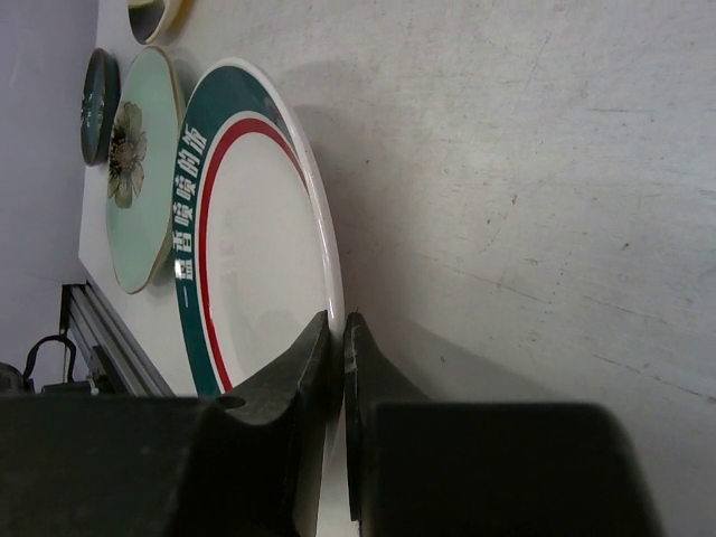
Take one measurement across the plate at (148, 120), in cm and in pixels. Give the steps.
Real span: about 19.4 cm
Edge pixels: (130, 292), (154, 47)
Span in pixels = sqrt((154 - 130)^2 + (292 - 47)^2) = 246 px
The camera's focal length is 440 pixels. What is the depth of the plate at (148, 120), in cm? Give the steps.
Distance from the camera = focal length * real span / span in pixels = 440 * 19.4 / 246 = 34.7 cm
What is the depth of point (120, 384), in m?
0.468
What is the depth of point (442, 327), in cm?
15.4
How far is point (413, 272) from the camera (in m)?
0.164
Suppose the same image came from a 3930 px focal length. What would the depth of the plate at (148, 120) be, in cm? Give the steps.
Distance from the camera = focal length * real span / span in pixels = 3930 * 19.4 / 246 = 309.9 cm
